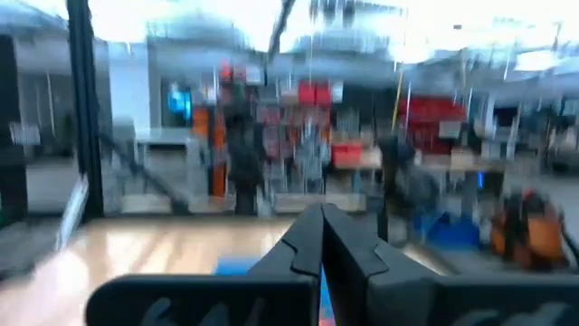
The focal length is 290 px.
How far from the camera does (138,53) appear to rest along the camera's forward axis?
391.6 centimetres

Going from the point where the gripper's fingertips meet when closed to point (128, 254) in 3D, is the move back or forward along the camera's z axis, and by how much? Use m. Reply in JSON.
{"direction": "forward", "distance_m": 0.444}

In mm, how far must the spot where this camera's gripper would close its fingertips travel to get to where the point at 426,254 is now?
556

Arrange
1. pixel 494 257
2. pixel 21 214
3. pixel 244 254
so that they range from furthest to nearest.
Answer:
pixel 494 257
pixel 21 214
pixel 244 254

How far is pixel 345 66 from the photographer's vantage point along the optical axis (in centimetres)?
402.3

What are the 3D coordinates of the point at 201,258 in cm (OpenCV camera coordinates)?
(-16.7, 17.6, 54.8)

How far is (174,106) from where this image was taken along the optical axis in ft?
12.99

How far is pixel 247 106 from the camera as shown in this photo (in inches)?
26.21

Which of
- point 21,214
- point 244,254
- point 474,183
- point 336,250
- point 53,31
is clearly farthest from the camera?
point 53,31

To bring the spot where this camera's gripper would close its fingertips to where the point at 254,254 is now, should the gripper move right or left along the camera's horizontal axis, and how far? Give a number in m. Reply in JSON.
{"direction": "left", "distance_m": 0.081}

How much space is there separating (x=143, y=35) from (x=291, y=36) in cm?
197.8

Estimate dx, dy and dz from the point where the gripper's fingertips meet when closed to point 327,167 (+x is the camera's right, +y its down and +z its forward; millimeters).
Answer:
(296, 10, 2300)

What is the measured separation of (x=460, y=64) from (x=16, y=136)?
15.741 feet

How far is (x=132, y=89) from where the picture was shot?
3951 mm

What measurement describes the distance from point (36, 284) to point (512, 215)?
268.2 cm

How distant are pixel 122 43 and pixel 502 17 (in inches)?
196.72

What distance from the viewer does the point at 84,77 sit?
24.58 inches

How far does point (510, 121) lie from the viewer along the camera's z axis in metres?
3.92

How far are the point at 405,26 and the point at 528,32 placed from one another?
1.55 metres

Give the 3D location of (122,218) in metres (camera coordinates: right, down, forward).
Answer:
(-0.403, 0.130, 0.699)

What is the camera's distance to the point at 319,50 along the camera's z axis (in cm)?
401.2

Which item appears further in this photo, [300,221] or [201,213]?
[201,213]

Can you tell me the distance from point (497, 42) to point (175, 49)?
4.25 m

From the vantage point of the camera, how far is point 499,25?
377.7 centimetres

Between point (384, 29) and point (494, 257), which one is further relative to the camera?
point (384, 29)

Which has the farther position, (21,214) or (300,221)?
(21,214)

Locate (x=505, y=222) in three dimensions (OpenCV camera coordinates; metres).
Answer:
(1.634, 0.440, 2.211)
